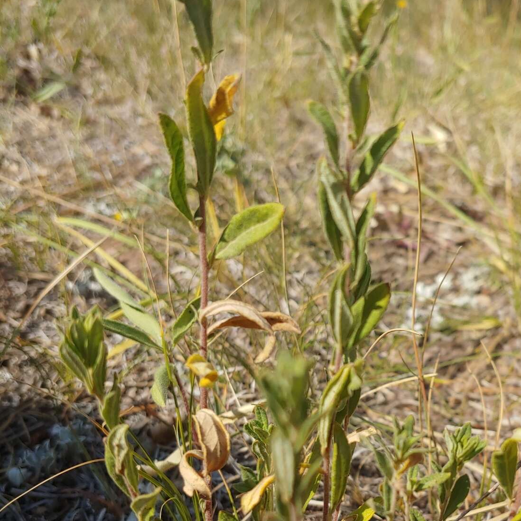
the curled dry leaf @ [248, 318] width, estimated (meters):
0.008
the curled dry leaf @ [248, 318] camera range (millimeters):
335
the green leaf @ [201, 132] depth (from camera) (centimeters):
30.9
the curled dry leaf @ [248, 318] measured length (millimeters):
37
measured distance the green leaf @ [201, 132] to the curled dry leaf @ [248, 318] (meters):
0.066
